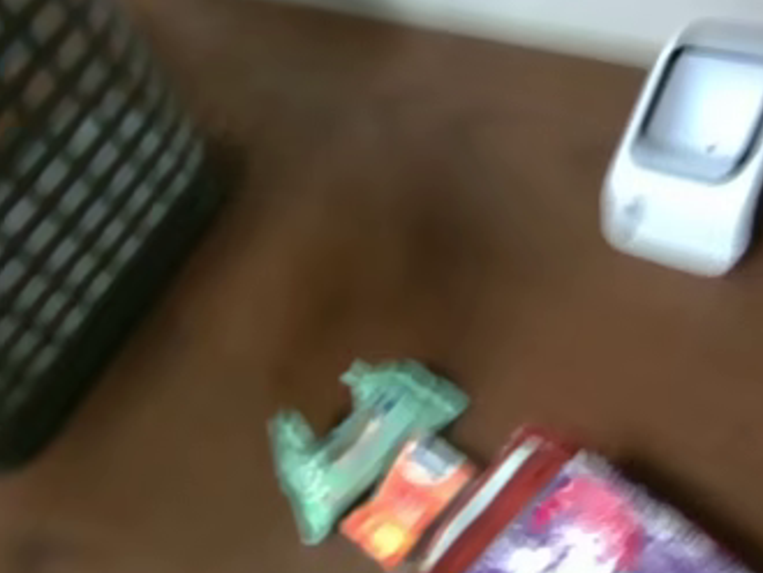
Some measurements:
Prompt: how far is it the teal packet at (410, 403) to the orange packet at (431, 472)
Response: 5 cm.

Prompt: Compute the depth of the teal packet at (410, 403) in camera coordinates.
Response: 47 cm.

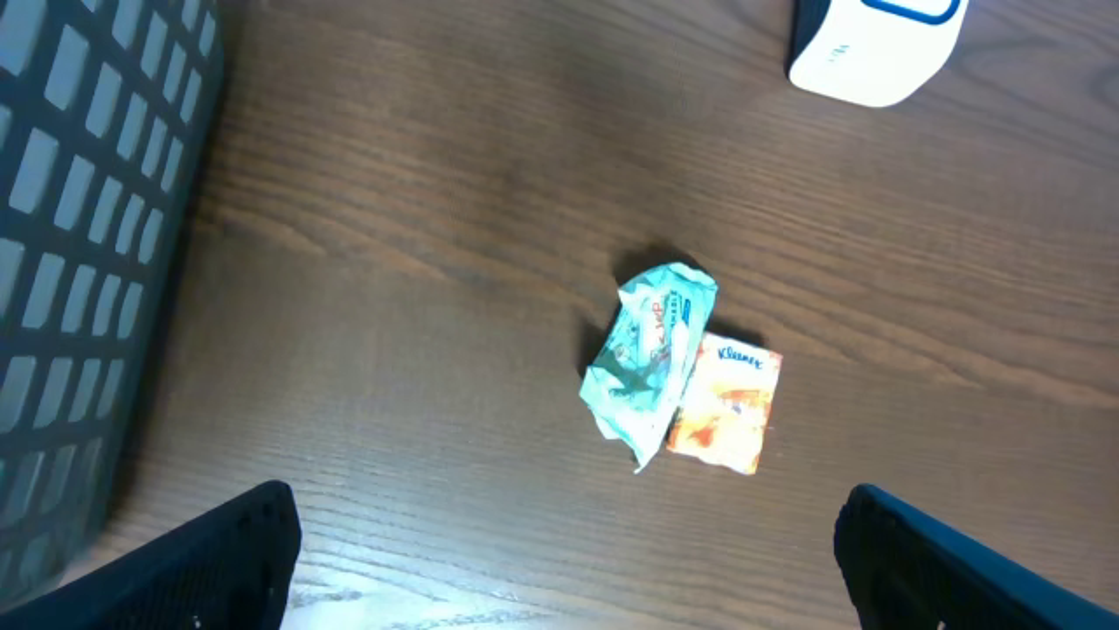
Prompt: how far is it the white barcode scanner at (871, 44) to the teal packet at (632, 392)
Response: 27 cm.

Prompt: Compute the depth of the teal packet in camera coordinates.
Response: 31 cm.

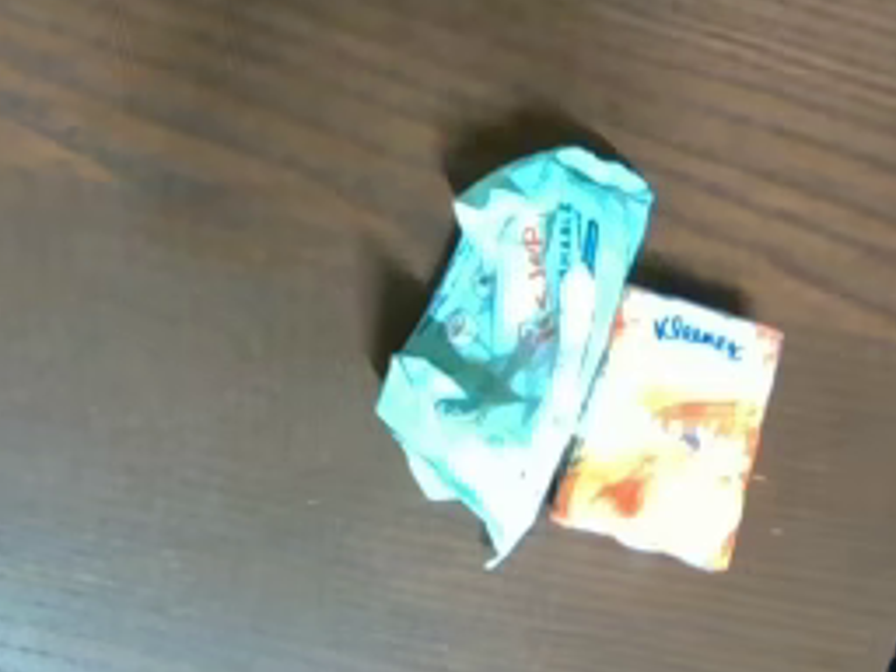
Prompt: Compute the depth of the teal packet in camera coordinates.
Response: 32 cm.

